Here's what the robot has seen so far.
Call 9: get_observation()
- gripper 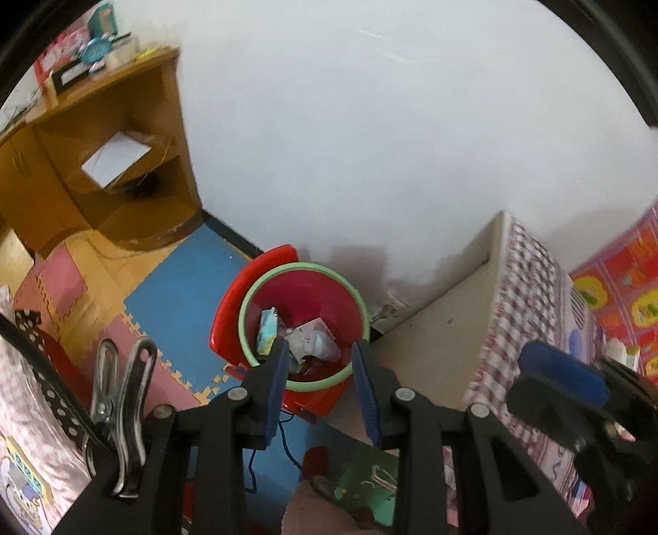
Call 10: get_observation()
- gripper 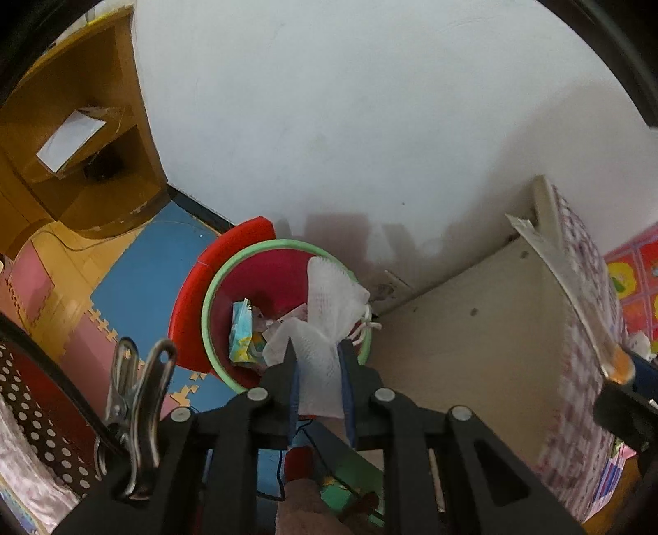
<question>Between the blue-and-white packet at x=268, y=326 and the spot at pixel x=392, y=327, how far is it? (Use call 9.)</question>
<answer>~43.9 cm</answer>
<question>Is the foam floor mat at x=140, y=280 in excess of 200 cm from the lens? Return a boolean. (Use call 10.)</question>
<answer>False</answer>
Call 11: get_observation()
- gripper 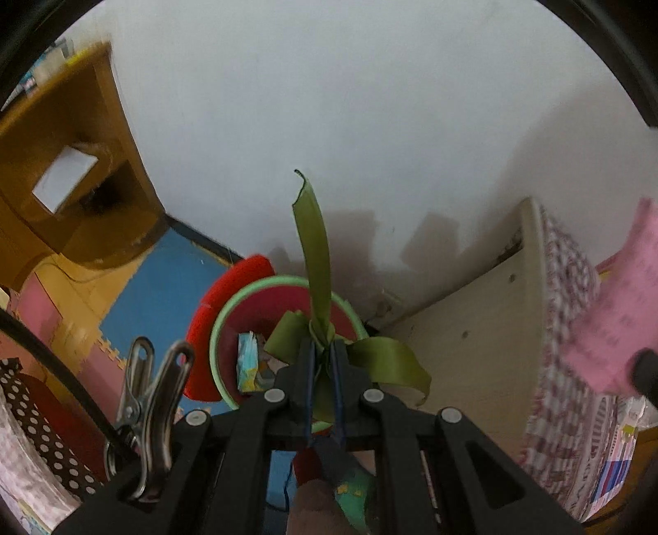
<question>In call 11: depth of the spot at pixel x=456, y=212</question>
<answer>~30.6 cm</answer>
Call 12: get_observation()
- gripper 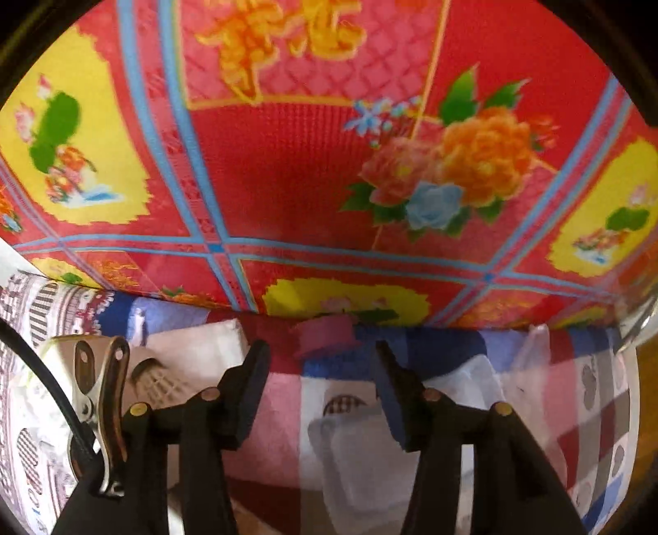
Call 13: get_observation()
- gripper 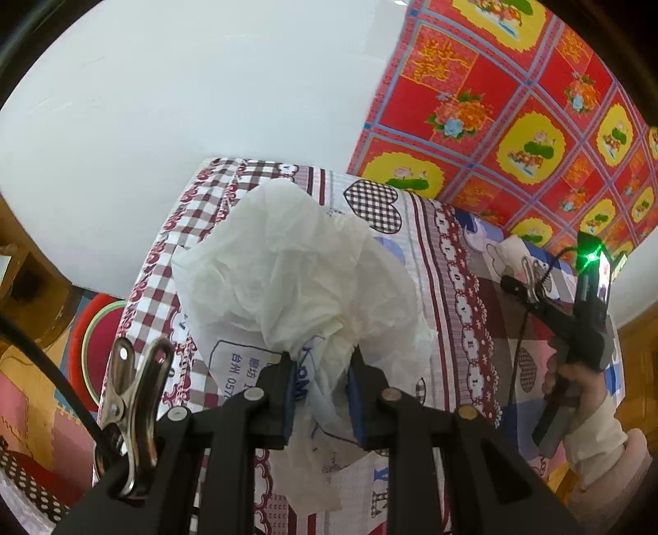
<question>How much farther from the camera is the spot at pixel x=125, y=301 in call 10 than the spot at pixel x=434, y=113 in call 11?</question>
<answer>49.6 cm</answer>
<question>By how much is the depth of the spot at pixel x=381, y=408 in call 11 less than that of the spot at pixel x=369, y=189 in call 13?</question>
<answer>22.5 cm</answer>
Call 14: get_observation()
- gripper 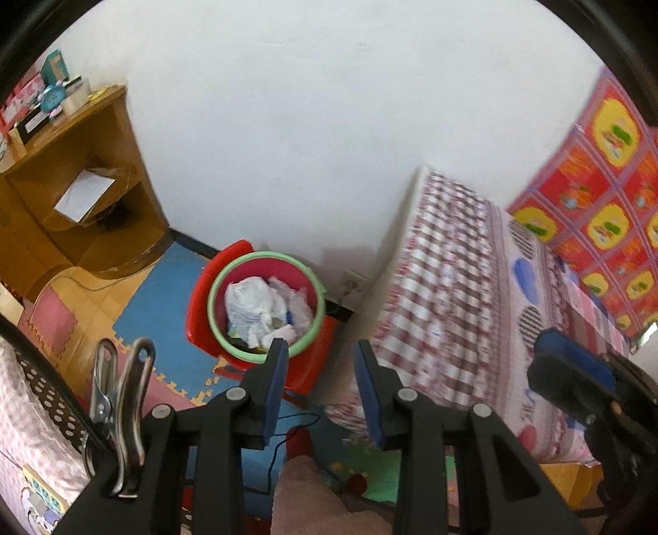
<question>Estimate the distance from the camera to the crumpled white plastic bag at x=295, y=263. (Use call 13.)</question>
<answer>~11.5 cm</answer>
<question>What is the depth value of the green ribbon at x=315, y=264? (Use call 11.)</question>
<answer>~11.3 cm</answer>
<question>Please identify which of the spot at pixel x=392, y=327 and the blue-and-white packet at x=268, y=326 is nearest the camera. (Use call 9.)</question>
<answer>The blue-and-white packet at x=268, y=326</answer>
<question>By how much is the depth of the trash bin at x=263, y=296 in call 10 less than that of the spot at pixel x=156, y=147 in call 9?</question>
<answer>13.2 cm</answer>
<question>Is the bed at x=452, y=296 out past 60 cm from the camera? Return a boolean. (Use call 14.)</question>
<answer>False</answer>
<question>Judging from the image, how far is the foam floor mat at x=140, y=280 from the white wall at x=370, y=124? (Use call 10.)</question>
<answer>~86.5 cm</answer>
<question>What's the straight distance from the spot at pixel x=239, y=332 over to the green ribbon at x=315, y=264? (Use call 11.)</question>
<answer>~37.2 cm</answer>
